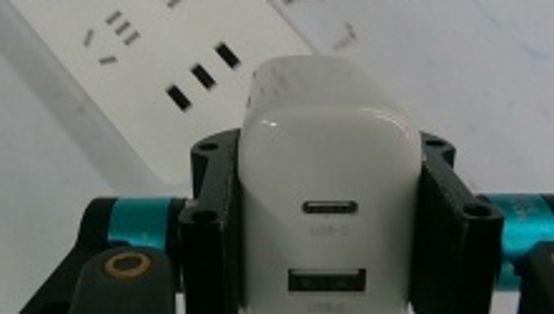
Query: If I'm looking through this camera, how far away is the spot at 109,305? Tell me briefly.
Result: 0.062 metres.
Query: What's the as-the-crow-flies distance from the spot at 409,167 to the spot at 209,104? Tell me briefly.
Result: It comes to 0.156 metres.
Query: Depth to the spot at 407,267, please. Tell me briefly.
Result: 0.095 metres, roughly.
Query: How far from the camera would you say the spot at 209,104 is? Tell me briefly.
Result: 0.235 metres.
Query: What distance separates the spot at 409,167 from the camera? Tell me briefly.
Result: Depth: 0.089 metres.
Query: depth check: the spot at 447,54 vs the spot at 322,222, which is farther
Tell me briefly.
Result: The spot at 447,54 is farther.
